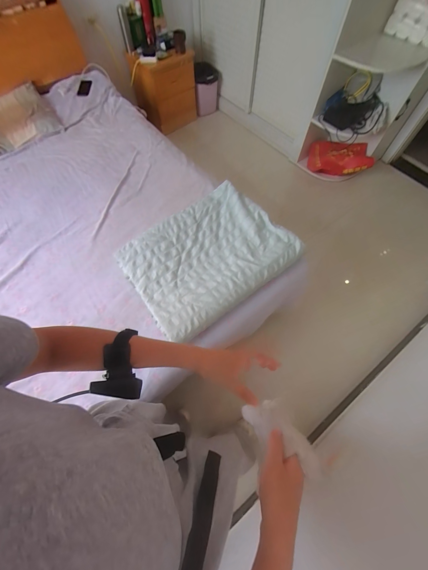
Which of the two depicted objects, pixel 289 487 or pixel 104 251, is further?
pixel 104 251

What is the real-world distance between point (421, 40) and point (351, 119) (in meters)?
0.416

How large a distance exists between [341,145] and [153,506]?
6.858 feet

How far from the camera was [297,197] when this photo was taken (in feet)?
6.270

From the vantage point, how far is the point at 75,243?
1.045 m

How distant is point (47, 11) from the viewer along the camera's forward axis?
108.8 centimetres

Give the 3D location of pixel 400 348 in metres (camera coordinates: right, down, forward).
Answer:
(0.960, 0.326, 1.222)

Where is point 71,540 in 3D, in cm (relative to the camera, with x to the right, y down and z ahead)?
(-8.6, 15.4, 14.3)

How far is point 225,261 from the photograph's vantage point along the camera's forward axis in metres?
0.916

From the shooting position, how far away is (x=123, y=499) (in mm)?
191

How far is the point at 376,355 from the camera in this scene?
137.1 cm

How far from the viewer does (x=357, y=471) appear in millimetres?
767

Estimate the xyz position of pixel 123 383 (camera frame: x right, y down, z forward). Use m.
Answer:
(-0.135, 0.149, 0.355)

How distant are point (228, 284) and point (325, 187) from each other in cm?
147.4

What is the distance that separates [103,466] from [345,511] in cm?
82.6

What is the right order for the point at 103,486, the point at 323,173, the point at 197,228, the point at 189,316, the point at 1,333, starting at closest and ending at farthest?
1. the point at 103,486
2. the point at 1,333
3. the point at 189,316
4. the point at 197,228
5. the point at 323,173

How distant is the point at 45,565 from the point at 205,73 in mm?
2130

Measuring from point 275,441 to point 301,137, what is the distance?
1915 mm

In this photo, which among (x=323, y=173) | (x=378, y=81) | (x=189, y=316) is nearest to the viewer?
(x=189, y=316)

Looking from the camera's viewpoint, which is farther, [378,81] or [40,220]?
[378,81]

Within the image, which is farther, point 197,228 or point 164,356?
point 197,228

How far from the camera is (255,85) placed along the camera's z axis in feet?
5.687

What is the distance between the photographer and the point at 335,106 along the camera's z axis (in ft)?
4.908
